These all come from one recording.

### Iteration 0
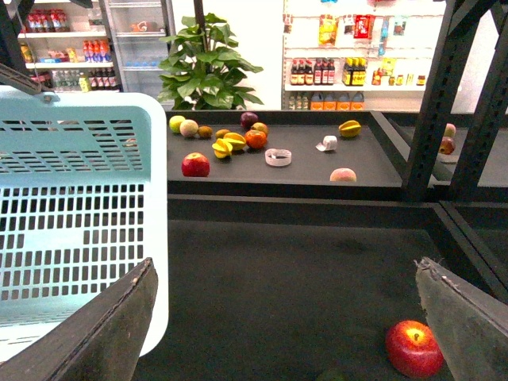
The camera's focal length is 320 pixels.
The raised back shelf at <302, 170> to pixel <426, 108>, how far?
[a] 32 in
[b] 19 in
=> b
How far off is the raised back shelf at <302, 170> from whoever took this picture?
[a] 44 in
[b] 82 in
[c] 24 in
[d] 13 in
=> a
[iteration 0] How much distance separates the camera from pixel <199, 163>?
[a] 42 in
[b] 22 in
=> a

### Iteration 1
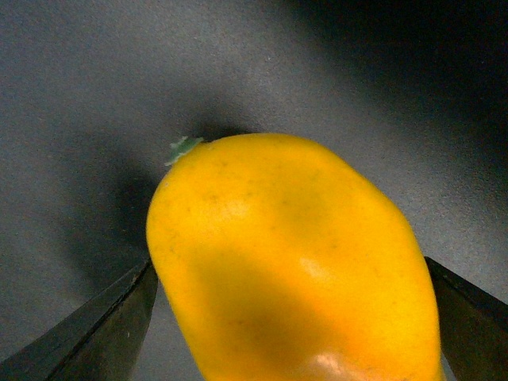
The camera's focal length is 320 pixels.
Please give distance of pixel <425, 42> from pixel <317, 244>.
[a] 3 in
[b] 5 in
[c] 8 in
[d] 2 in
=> a
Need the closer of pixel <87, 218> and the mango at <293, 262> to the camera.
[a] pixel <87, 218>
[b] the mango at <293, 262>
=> b
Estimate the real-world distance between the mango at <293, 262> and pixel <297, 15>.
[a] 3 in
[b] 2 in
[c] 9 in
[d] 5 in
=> a
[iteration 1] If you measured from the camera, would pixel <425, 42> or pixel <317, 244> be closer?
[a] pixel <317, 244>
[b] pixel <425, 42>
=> a
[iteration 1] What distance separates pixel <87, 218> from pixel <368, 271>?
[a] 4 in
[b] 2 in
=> a
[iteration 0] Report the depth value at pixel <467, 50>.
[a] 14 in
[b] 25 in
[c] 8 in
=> b
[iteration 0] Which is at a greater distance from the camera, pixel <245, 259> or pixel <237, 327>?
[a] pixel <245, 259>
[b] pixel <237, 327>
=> a
